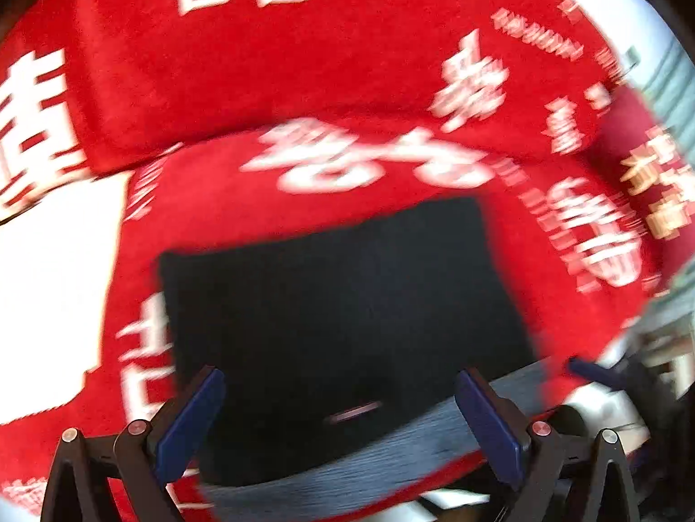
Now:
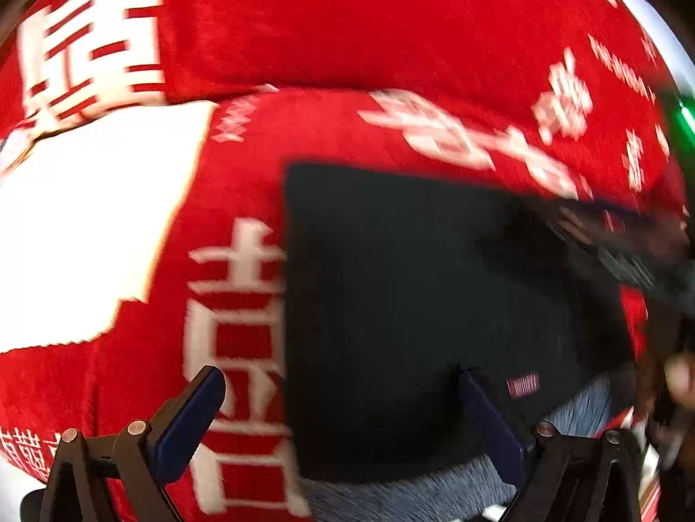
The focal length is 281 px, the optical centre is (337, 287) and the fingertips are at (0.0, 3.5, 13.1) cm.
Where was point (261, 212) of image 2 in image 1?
[162, 286]
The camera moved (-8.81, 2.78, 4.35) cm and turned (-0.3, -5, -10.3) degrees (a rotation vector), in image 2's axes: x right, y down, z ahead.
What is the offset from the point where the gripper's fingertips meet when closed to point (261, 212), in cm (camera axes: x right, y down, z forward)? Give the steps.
Match in image 1: (162, 286)
Lens distortion: too large to triangulate
Estimated depth ≈ 20.3 cm
Right of the camera ≈ -5.8 cm
Down from the camera ≈ -5.7 cm
Offset = (right, down, depth) - fingertips = (-5.8, -5.7, 20.3) - (0.0, 3.5, 13.1) = (-5.8, -9.2, 7.2) cm
Between the fingers? no
